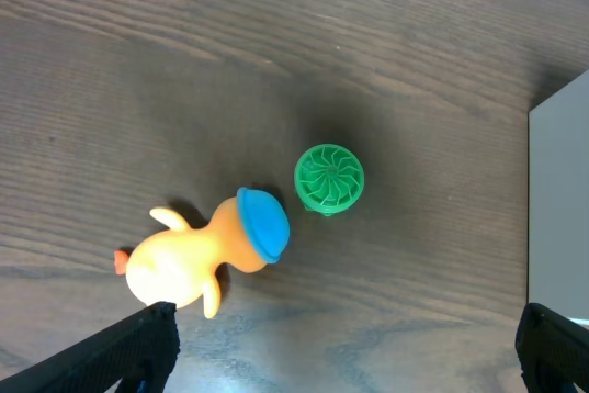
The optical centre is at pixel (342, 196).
Question: where's the yellow-orange duck toy relative to the fingertips? xyz in cm, axes x right, y down, z forward
Answer: -8.6, 0.7, 12.7

Question: Could you estimate the x, y, z coordinates of the green ribbed disc relative to the camera? I'd like them in cm, and the axes are x right, y down, z forward.
Answer: -0.8, -1.2, 25.9

